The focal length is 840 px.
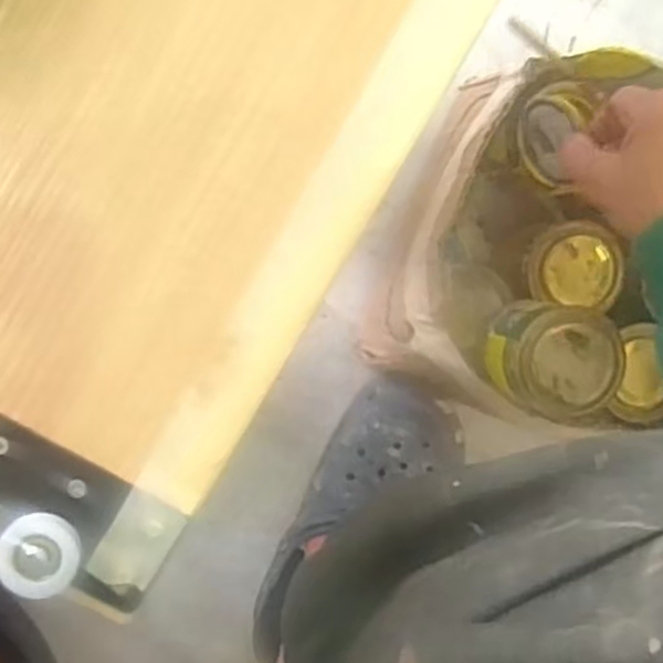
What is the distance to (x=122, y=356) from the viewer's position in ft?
0.988

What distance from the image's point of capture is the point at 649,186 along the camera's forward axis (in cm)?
47.2

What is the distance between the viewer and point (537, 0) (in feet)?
2.221

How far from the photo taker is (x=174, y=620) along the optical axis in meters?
0.678

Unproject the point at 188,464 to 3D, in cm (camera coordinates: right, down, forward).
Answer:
(-5.5, 5.0, 31.0)

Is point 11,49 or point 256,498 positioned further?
point 256,498

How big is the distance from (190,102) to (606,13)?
0.507 meters

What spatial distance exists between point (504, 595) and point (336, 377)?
16.37 inches

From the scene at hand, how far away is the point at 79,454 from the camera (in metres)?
0.304

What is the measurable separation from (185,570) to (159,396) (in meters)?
0.415

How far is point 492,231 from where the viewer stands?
688 mm

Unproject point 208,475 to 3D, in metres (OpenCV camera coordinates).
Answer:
(-0.048, 0.054, 0.313)

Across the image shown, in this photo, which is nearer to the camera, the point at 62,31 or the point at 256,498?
the point at 62,31

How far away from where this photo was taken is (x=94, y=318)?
299 millimetres

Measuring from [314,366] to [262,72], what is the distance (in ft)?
1.345

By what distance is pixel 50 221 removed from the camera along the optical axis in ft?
0.963

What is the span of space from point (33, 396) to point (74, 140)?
0.093 m

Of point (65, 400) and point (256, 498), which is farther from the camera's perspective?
point (256, 498)

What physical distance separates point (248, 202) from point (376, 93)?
0.061m

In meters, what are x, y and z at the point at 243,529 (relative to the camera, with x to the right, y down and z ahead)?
(-0.075, 0.163, 0.684)

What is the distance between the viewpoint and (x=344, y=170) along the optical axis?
1.010ft
